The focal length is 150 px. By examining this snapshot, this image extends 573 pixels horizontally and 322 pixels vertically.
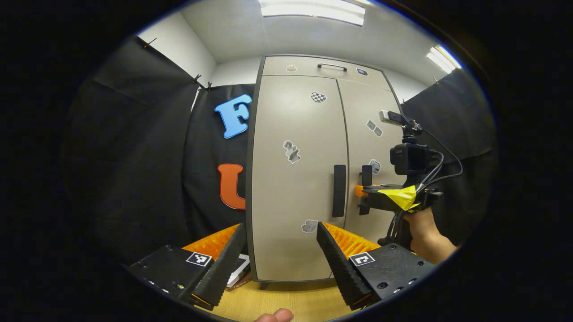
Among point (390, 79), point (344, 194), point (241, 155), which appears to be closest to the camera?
point (344, 194)

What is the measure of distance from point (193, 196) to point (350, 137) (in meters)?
0.820

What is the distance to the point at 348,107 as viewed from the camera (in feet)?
1.203

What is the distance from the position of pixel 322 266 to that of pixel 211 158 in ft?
2.622

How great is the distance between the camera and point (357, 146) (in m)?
0.356

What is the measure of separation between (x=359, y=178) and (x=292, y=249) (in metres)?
0.284

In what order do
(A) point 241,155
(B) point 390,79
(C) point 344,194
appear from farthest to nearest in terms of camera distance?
(B) point 390,79 > (A) point 241,155 > (C) point 344,194

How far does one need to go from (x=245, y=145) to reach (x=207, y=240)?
2.516 ft

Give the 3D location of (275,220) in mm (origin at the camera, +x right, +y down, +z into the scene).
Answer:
(-24, 166, 335)

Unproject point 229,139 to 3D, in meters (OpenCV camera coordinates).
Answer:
(-0.336, -0.161, 0.809)

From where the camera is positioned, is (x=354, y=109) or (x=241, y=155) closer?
(x=354, y=109)

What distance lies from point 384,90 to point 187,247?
2.185ft

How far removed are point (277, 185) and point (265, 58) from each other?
51.7cm

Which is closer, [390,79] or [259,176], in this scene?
[259,176]

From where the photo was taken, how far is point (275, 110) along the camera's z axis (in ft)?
1.192

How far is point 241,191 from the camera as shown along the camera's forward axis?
2.459 feet

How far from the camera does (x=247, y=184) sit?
1.126ft

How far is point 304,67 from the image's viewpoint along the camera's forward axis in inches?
15.40

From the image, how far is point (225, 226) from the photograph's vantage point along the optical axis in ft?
2.249

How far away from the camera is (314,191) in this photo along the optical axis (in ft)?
1.133

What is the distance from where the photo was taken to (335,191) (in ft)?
1.024

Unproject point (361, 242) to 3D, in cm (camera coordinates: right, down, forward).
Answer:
(6.4, 7.6, 9.0)

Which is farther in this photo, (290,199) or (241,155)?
(241,155)
